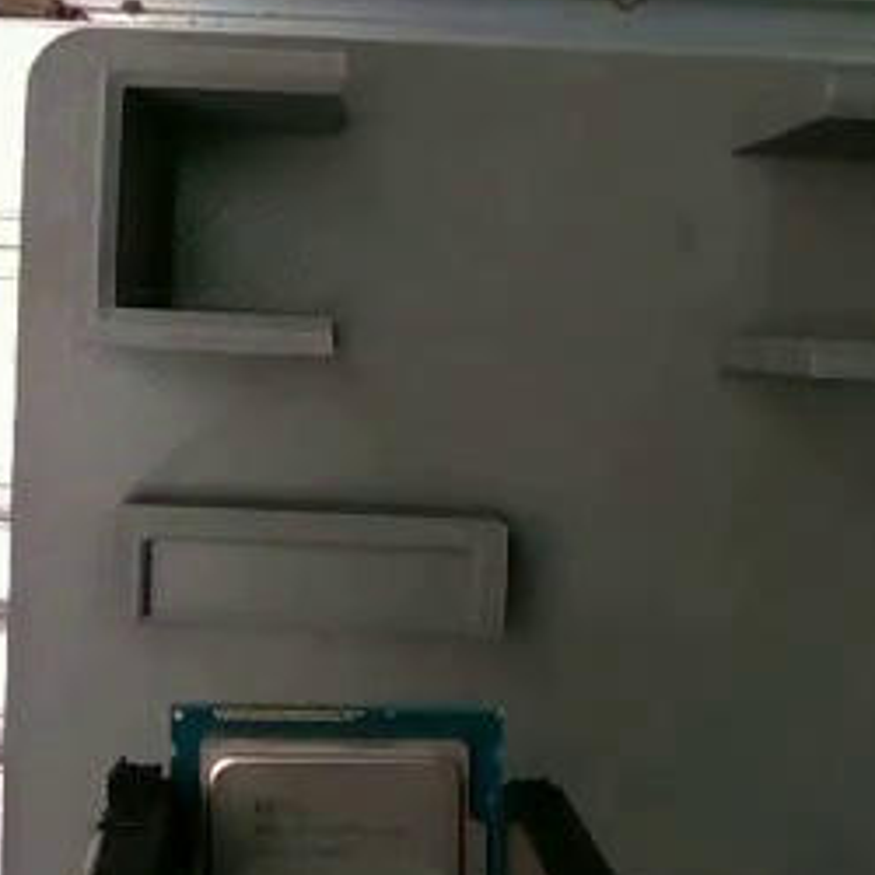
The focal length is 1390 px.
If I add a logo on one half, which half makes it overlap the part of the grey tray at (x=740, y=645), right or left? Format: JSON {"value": "right"}
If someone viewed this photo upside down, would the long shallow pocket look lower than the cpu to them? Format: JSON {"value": "yes"}
